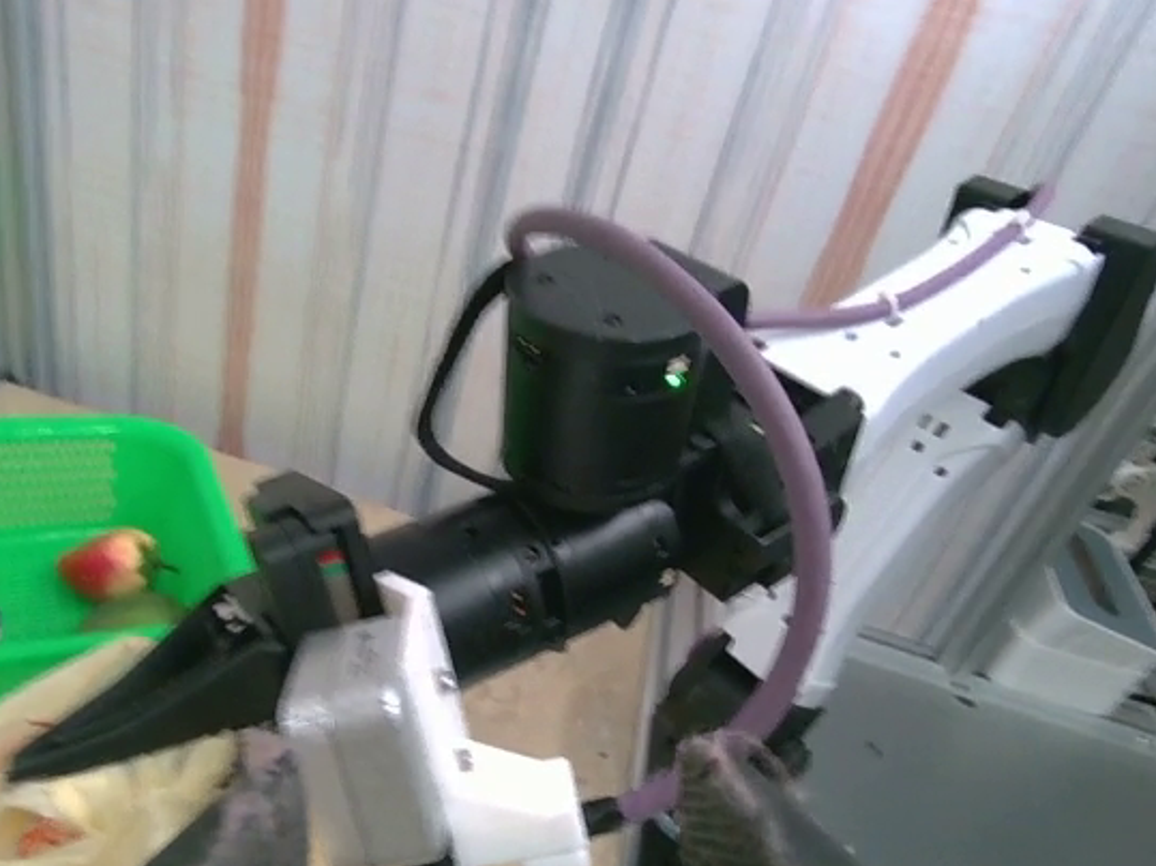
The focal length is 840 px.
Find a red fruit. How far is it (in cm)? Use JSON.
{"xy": [112, 564], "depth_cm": 60.2}
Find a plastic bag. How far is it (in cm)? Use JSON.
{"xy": [26, 854], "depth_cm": 21.2}
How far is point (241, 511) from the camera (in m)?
0.773
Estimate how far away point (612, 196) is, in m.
0.704
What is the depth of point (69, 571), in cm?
61.6
